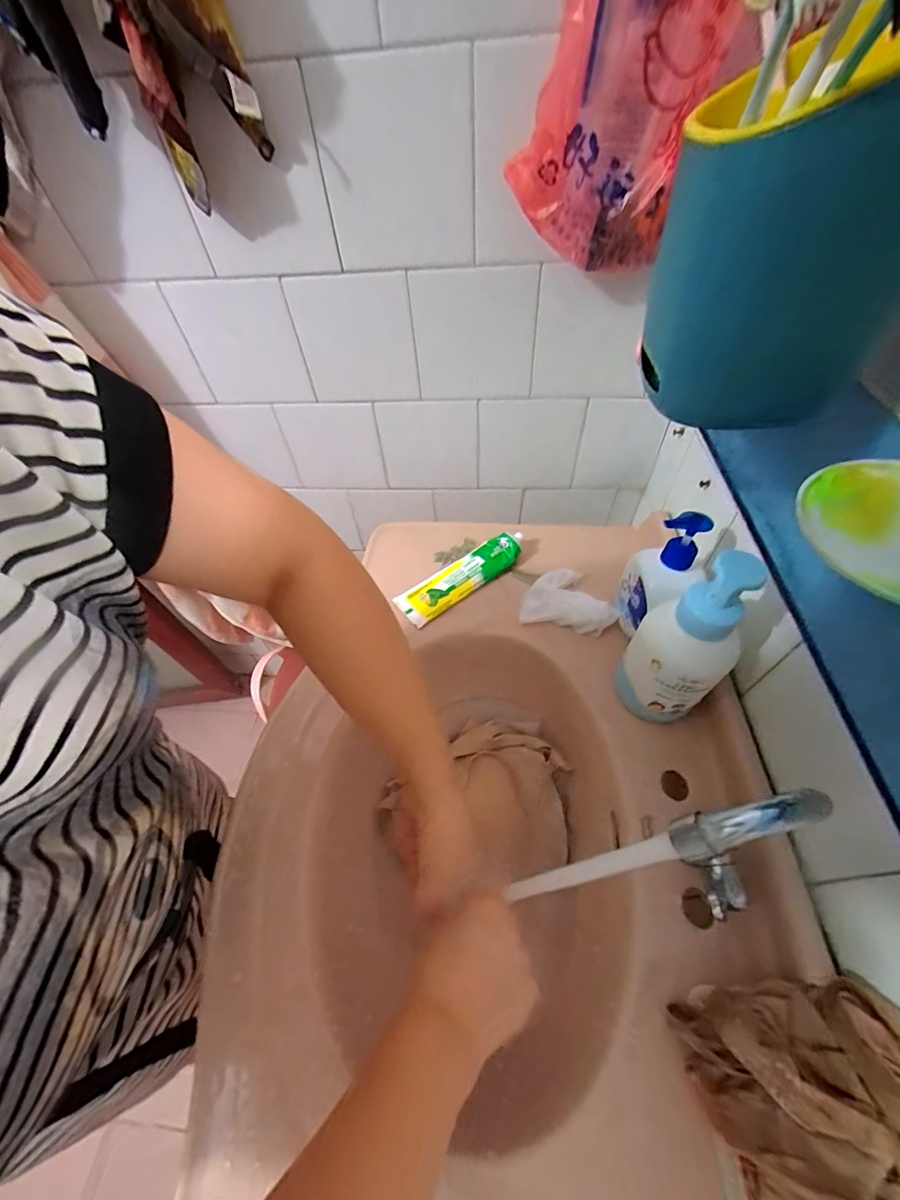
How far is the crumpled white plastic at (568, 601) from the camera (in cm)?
53.3
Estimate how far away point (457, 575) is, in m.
0.552
